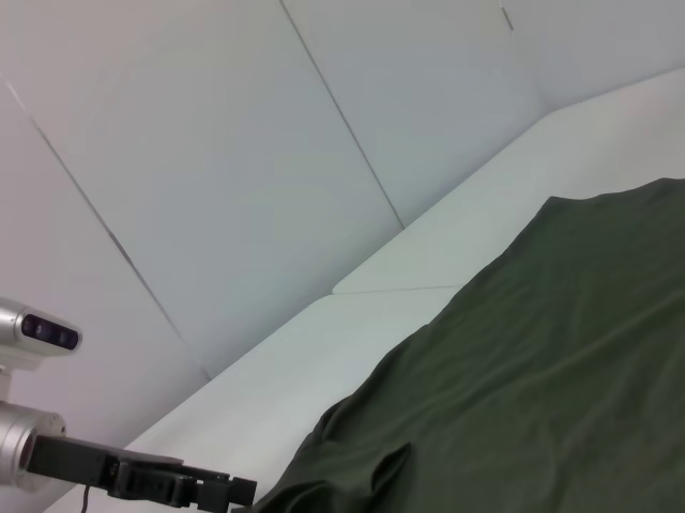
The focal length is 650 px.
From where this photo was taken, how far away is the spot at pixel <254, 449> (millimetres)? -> About 595mm.
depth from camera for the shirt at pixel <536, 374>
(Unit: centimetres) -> Roughly 44.5cm from the viewpoint.
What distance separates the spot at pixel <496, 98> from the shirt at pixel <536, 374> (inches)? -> Looks like 32.6in.
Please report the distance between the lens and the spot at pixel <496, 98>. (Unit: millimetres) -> 1173mm or so.
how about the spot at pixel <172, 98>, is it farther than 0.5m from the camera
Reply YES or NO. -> YES
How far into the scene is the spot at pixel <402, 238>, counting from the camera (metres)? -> I'd say 0.995m.
